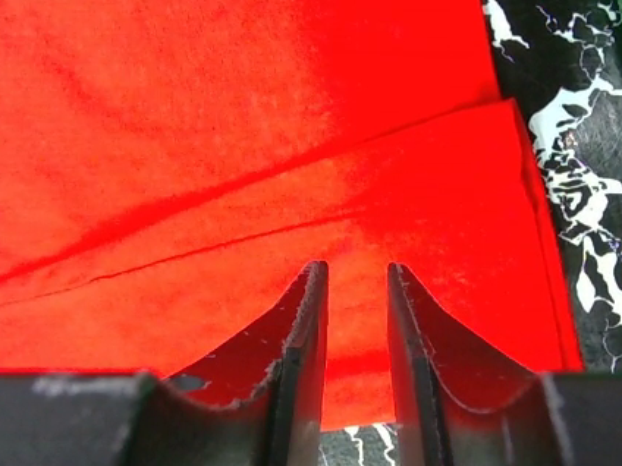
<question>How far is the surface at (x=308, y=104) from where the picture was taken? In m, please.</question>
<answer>Roughly 0.223m.</answer>
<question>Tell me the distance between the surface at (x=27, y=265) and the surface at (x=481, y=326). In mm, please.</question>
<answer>Roughly 228mm.</answer>
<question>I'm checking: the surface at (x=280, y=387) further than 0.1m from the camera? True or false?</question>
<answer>False.</answer>
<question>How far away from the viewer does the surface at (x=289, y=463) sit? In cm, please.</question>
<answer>Roughly 8.5cm.</answer>
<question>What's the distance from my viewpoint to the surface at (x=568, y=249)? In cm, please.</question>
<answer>Roughly 20.7cm.</answer>
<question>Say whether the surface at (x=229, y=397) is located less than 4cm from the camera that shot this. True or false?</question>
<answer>False.</answer>
